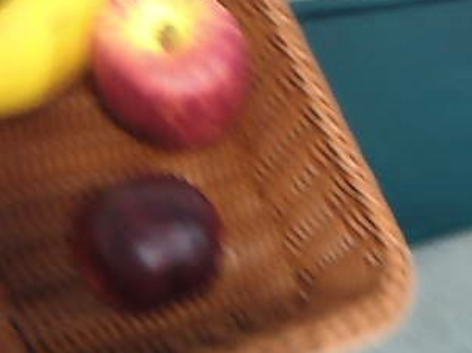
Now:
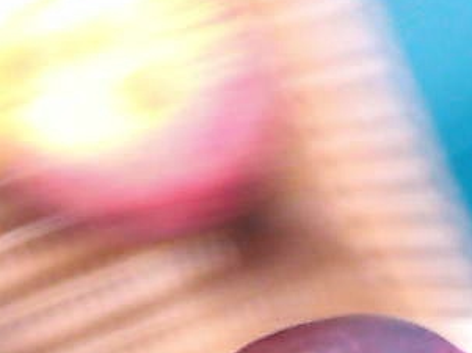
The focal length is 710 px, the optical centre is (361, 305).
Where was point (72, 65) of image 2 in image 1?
[178, 13]
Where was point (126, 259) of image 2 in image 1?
[170, 167]
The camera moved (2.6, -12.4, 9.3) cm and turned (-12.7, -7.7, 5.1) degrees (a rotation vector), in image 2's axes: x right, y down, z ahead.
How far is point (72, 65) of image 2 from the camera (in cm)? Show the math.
In image 1: (178, 13)
Lens distortion: small
Without the rotation = (178, 13) rotated by (12.7, 7.7, -5.1) degrees = (226, -165)
Shift in y = -165 - 65 = -230 px
Pixels from centre = -165 - 305 = -470 px
Depth = (focal length × move down - pixels from centre × move ahead) / shift = (710 × (-12.4) - (-470) × 9.3) / (-230) = (-8804 - (-4371)) / (-230) = -4433 / (-230) = 19.3 cm
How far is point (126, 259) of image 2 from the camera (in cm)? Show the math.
In image 1: (170, 167)
Lens distortion: small
Without the rotation = (170, 167) rotated by (12.7, 7.7, -5.1) degrees = (241, 15)
Shift in y = 15 - 259 = -244 px
Pixels from centre = 15 - 305 = -290 px
Depth = (focal length × move down - pixels from centre × move ahead) / shift = (710 × (-12.4) - (-290) × 9.3) / (-244) = (-8804 - (-2697)) / (-244) = -6107 / (-244) = 25.0 cm
